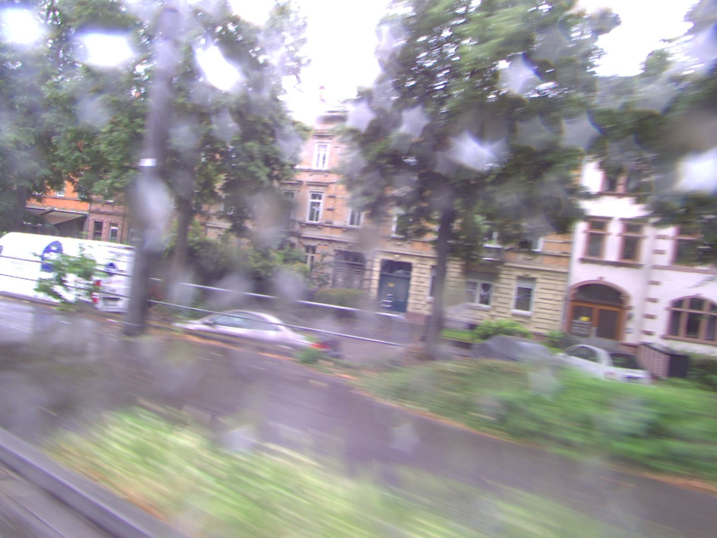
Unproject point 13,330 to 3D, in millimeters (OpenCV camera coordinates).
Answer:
(-5154, 886, 6302)

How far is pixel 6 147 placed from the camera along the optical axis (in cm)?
1715

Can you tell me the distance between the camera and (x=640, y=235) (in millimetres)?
25140

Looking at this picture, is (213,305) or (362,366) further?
(213,305)

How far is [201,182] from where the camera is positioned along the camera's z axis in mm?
23947

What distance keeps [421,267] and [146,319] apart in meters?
22.7

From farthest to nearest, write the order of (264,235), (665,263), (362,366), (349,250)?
(349,250), (665,263), (264,235), (362,366)

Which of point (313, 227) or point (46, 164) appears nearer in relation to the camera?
point (46, 164)

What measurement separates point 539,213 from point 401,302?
1453cm

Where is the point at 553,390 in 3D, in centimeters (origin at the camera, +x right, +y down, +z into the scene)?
(204, 123, 474)

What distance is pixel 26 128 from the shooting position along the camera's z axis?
745 inches

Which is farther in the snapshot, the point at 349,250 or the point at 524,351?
the point at 349,250

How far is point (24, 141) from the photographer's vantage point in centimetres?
1818

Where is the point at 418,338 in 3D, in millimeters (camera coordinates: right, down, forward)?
(2889, 3278, 21678)

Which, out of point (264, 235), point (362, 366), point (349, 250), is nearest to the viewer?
point (362, 366)

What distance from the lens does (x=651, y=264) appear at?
24.8 meters

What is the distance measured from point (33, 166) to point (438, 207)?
16857 mm

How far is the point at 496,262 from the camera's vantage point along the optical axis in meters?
26.1

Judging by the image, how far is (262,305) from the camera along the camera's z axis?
2404 cm

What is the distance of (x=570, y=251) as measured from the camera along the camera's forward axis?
26.1 metres

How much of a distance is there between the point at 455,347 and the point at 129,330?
16000 millimetres

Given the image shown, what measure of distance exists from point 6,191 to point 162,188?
16.8 metres

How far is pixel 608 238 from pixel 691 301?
8.15 meters
